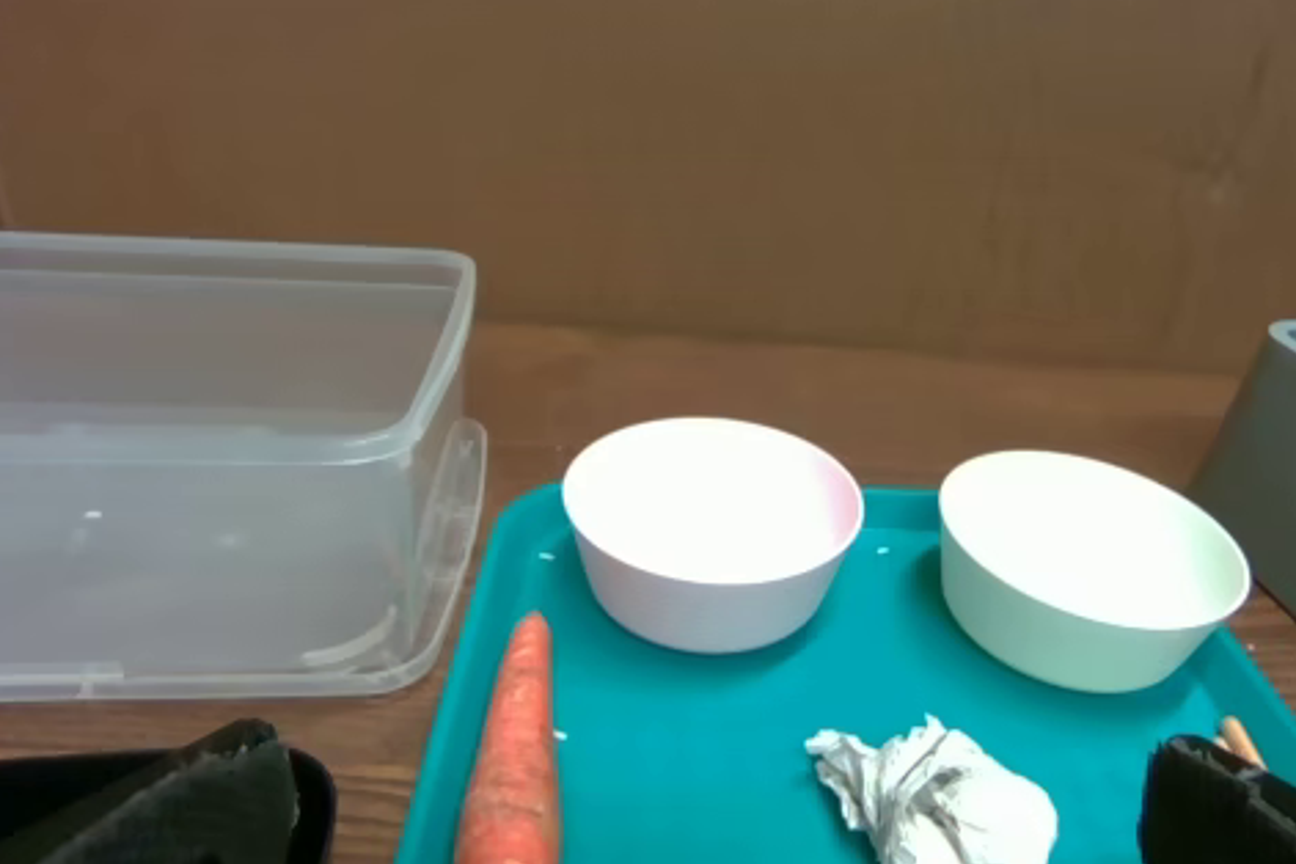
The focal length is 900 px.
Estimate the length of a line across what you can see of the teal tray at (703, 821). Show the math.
Physical size: about 30.1 cm
Edges: (438, 716), (1291, 716)
Size in the image = 1291 - 438 = 853 px
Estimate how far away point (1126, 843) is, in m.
0.286
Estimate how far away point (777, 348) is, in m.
0.614
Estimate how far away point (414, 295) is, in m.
0.396
